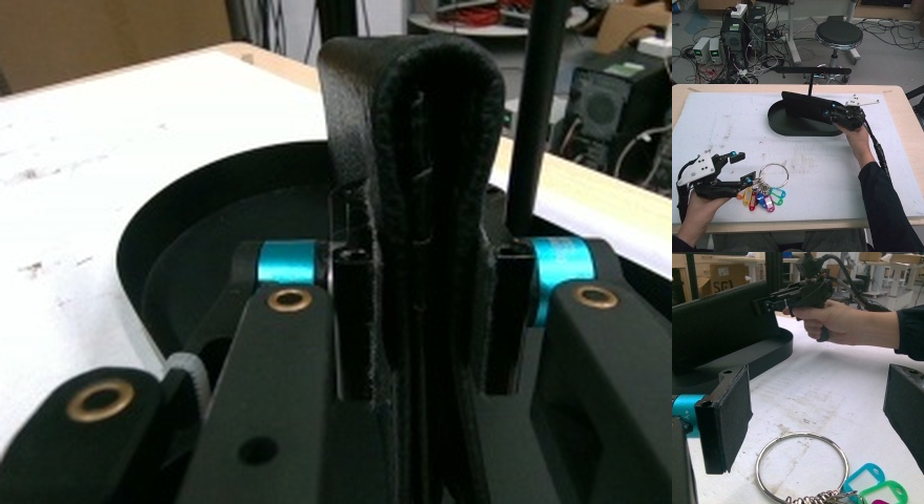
the folded leather at column 429, row 207 depth estimate: 8.5 cm
spatial distance the spot at column 493, row 261 to the folded leather at column 429, row 207: 1.4 cm
the spot at column 55, row 224 camera range: 30.5 cm
